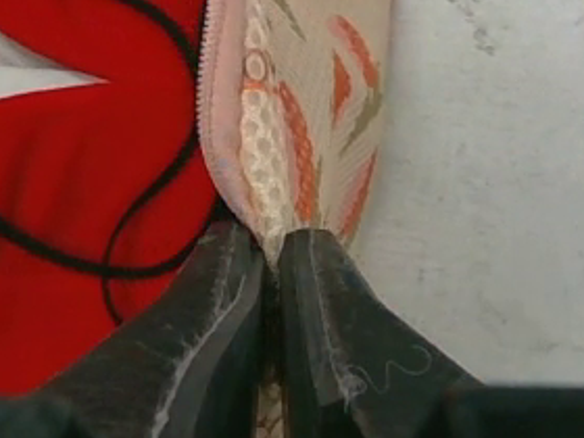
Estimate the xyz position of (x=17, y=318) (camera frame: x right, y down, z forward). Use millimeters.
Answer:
(-87, 31, 290)

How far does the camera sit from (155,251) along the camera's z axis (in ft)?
0.964

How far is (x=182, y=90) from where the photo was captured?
0.297 m

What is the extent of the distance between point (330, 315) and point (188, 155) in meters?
0.197

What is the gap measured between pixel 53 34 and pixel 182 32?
0.045 meters

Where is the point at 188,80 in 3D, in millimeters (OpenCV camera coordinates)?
(-34, -46, 298)

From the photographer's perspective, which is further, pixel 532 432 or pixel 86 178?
pixel 86 178

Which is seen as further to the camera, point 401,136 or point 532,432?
point 401,136

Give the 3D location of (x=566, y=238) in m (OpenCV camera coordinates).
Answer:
(0.092, 0.006, 0.306)

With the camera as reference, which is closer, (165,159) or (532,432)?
(532,432)

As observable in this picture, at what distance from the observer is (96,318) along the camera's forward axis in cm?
29.0

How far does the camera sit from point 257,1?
0.147 m

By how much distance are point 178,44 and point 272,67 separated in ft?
0.515

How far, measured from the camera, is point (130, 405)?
3.11 inches

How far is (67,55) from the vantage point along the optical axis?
0.993 ft

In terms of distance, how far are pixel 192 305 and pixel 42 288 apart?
19.7 cm

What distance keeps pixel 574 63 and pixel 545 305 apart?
0.086 meters

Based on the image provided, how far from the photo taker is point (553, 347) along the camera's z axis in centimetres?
30.0

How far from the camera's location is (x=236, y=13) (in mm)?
147

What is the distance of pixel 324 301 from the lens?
0.358 ft

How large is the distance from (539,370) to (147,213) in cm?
13.7
